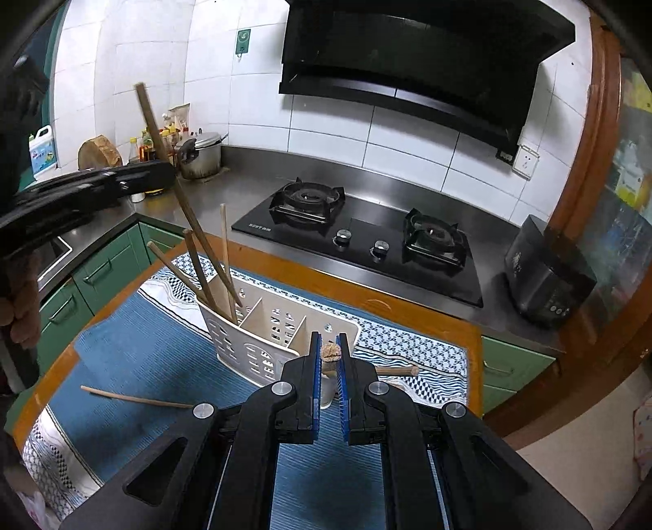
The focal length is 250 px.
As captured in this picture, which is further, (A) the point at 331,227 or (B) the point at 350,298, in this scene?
(A) the point at 331,227

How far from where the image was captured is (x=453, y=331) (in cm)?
48.3

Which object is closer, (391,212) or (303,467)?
(303,467)

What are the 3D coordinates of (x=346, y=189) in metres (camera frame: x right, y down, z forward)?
(0.088, -0.359, 0.981)

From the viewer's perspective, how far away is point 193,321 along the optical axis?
408 millimetres

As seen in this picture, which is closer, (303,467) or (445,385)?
(303,467)

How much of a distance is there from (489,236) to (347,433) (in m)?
1.076

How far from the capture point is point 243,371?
341 mm

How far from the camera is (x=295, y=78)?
721 millimetres

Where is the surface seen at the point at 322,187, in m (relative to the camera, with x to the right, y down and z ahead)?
(-0.008, -0.319, 0.854)

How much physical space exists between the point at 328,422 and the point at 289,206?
2.154ft

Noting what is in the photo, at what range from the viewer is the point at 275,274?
0.548 metres

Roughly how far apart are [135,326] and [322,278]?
411 mm

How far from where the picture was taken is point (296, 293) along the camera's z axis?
1.662 ft

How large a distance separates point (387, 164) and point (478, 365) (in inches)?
30.59

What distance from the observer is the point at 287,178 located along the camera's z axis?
3.378 ft

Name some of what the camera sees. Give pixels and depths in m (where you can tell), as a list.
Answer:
- blue patterned mat (135, 351): 0.333 m
- pot (202, 157): 0.890 m
- black appliance (546, 277)
- gas hob (367, 249): 0.699 m
- wooden table (473, 338): 0.472 m
- white utensil holder (261, 351): 0.265 m

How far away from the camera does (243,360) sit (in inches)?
12.17
